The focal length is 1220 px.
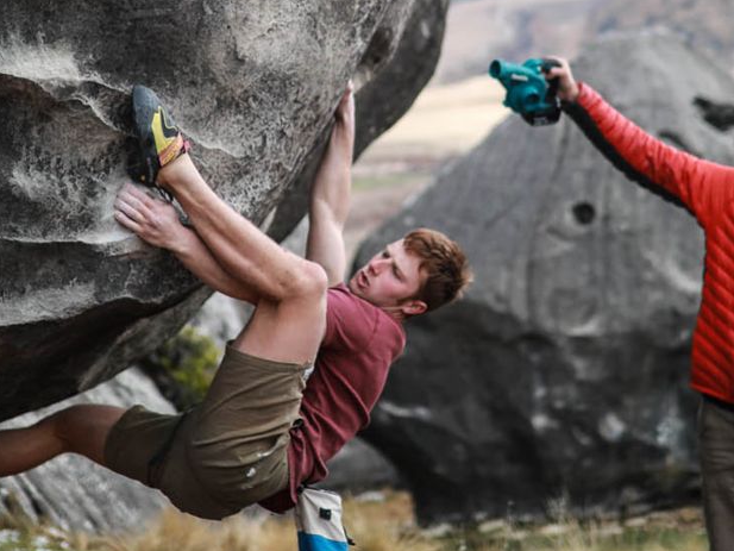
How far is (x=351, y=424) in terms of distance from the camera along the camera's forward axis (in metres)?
4.42

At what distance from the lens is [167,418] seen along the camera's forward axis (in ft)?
14.2

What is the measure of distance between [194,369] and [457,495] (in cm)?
264

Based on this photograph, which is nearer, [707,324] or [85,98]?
[85,98]

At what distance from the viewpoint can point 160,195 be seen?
3844mm

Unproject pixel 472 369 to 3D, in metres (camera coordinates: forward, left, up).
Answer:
(10.67, -0.93, -0.82)

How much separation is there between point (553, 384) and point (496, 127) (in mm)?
2731

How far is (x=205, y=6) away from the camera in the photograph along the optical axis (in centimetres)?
376

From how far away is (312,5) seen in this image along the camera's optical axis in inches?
158

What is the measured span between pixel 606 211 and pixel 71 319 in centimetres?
758

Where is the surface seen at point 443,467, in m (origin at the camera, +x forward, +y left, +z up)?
(10.84, -0.68, -1.70)

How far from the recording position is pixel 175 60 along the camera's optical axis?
12.5 ft

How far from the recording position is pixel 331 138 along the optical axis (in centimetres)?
487

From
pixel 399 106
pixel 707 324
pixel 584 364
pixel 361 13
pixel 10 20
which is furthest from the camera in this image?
pixel 584 364

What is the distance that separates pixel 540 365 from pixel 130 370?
3462 mm

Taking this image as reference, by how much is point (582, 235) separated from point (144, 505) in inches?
174

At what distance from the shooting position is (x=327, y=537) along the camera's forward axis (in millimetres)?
4290

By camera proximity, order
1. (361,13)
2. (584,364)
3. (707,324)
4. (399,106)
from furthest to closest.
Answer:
(584,364)
(399,106)
(707,324)
(361,13)

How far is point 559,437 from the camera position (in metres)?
10.5

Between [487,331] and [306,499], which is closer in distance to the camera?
[306,499]

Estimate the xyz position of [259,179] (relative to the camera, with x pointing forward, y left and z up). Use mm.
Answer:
(4173, 366, 329)

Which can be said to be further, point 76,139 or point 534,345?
point 534,345

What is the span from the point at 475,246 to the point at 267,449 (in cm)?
702
